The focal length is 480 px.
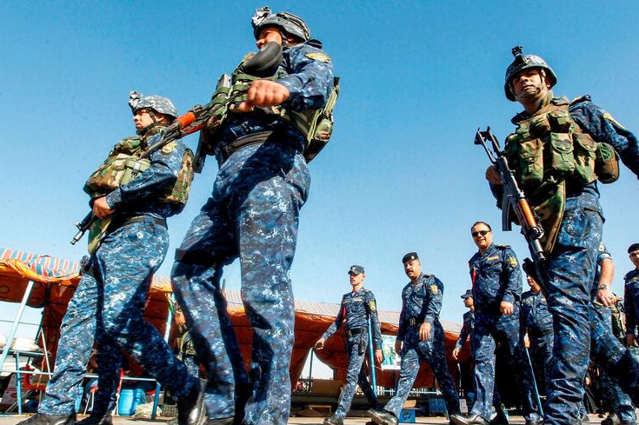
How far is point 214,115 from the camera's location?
234 cm

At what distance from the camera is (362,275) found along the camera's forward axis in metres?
7.49

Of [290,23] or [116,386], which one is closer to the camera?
[290,23]

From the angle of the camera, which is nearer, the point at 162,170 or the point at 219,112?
the point at 219,112

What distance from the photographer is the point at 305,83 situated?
6.52 feet

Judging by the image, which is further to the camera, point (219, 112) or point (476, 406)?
point (476, 406)

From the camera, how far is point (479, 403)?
4.78 meters

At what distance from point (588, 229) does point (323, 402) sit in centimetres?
745

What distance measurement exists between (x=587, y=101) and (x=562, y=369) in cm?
176

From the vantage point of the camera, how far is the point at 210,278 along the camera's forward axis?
229 cm

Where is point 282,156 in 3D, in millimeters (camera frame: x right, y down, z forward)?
(-164, -251, 2148)

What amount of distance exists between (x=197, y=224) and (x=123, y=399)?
6694mm

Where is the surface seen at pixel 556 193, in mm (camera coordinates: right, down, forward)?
(1418, -115, 2815)

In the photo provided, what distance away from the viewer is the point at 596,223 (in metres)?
2.73

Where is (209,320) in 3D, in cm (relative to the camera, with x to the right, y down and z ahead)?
(-50, 49, 217)

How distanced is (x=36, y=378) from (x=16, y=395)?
1626 millimetres

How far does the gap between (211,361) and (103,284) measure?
4.47 ft

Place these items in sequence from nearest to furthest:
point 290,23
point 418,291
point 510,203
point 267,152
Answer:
1. point 267,152
2. point 290,23
3. point 510,203
4. point 418,291

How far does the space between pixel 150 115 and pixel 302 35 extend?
1.95 m

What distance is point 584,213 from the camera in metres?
2.73

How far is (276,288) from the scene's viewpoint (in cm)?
197

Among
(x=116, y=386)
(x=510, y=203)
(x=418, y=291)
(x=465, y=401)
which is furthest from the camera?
(x=465, y=401)

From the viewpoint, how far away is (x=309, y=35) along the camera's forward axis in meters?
2.65
